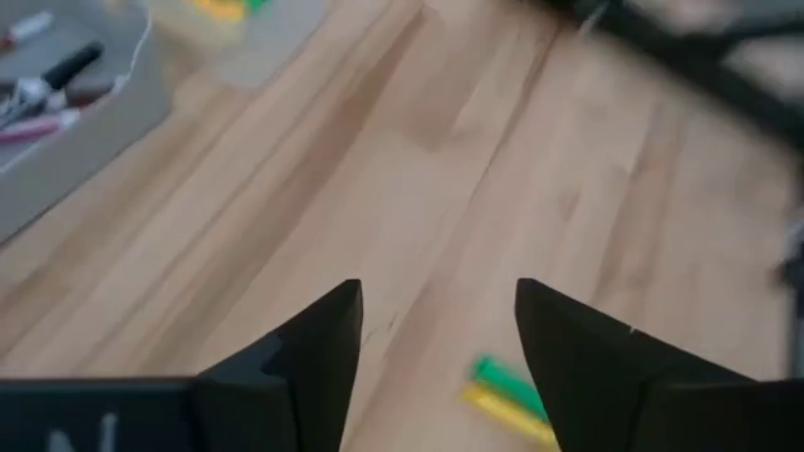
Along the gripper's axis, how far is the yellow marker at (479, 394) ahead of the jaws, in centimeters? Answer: 13.8 cm
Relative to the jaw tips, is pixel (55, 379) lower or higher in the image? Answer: Lower
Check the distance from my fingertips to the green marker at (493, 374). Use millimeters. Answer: 211 mm
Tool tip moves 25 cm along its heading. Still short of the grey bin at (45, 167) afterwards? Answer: No
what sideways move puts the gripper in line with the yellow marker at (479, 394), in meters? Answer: Right: 0.043 m
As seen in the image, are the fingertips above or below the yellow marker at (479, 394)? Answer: Above
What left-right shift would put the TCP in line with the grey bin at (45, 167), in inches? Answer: Left: 9.1 in
